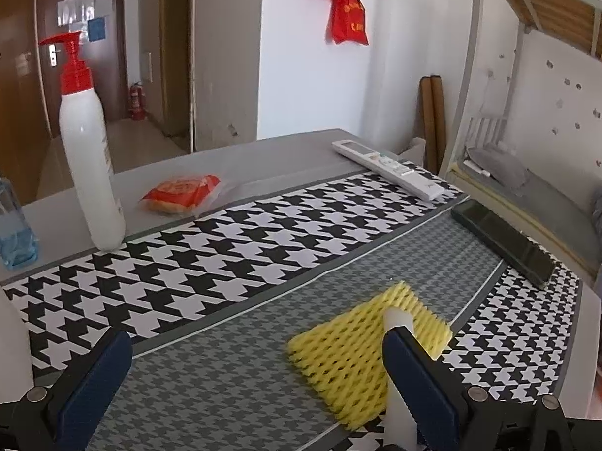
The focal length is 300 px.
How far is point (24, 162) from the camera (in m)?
1.596
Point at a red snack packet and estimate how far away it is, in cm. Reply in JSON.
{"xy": [180, 192], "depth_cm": 30.8}
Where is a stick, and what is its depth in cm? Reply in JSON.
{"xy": [399, 424], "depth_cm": 13.5}
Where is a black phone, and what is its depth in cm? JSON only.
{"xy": [505, 241], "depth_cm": 28.0}
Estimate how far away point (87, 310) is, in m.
0.209
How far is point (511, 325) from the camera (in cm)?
19.7
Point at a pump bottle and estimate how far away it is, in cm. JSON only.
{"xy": [88, 145], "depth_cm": 20.3}
